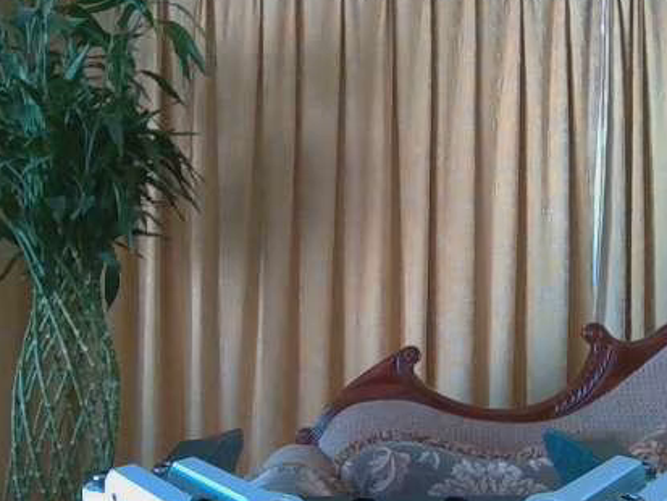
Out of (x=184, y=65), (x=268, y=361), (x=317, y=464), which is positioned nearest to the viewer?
(x=317, y=464)

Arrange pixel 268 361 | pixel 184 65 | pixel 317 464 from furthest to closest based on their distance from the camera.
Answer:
1. pixel 268 361
2. pixel 184 65
3. pixel 317 464

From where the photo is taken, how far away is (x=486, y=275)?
8.001 feet

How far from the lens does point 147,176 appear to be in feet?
6.86

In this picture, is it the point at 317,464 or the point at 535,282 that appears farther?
the point at 535,282

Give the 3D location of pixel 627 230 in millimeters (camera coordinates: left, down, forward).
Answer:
(-1125, -77, 2389)

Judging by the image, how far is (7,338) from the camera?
263.2 cm

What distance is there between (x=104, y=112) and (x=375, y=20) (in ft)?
4.05

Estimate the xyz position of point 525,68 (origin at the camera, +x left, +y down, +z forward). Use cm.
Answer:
(-74.4, -70.0, 247.2)

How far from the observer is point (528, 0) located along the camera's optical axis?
8.163 feet

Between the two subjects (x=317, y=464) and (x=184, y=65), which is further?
(x=184, y=65)

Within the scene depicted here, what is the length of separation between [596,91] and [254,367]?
1.72m

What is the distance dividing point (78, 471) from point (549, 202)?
1.87 meters

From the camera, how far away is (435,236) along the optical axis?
2.48m

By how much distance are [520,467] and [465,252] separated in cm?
98.8

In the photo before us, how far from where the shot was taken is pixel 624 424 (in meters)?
1.77

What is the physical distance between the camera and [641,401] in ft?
5.84

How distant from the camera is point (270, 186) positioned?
2566mm

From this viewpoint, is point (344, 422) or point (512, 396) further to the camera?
point (512, 396)

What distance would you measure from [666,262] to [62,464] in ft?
7.31

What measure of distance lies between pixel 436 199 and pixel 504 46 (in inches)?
25.56

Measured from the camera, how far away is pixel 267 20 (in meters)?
2.60

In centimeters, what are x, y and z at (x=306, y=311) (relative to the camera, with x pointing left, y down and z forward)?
(10.7, 24.3, 253.1)
